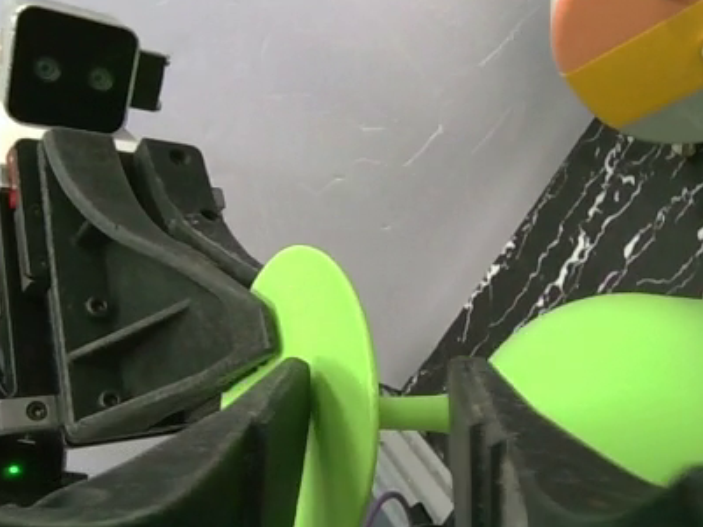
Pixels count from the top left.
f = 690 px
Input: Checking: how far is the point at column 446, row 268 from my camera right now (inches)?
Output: 31.7 in.
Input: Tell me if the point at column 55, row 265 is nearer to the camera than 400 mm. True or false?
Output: True.
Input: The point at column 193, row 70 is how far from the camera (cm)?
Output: 61.0 cm.
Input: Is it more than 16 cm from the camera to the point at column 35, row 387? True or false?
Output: True.
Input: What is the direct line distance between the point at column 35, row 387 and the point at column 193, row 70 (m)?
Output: 0.443 m.
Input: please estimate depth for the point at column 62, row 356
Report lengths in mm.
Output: 208 mm.
